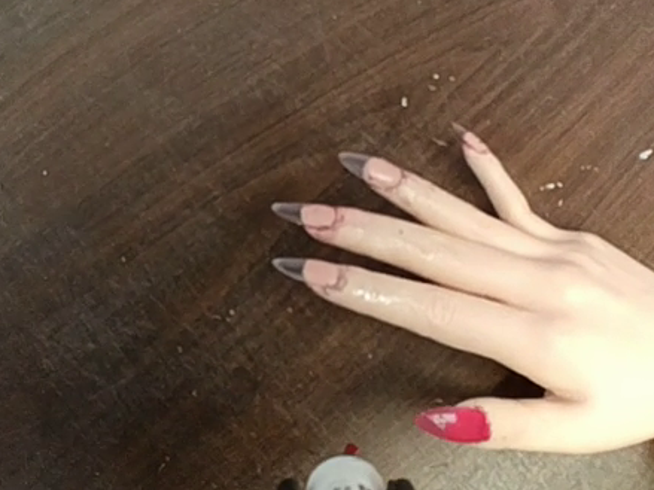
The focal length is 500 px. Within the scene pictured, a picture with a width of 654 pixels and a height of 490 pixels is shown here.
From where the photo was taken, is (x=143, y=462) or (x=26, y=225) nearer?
(x=143, y=462)

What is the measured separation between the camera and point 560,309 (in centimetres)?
15.7

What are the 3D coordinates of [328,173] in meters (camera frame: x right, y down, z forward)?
(0.001, -0.030, 0.209)

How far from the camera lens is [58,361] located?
0.616ft

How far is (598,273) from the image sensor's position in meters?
0.163

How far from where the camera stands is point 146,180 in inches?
8.19

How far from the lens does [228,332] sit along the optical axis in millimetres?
192

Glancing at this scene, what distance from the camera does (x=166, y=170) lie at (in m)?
0.209

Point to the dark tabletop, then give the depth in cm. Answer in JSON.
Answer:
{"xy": [73, 169], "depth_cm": 21.0}

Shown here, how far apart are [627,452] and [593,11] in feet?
0.758

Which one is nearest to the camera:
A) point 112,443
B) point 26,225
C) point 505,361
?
point 505,361

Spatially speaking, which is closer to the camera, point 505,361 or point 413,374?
point 505,361

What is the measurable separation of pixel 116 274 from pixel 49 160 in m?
0.069

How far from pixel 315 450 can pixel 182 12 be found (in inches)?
8.47

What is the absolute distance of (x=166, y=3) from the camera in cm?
23.4

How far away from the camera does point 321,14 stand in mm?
231

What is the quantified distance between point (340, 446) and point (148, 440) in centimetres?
7.6

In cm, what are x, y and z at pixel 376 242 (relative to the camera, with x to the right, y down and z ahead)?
(1.6, -0.1, 16.3)
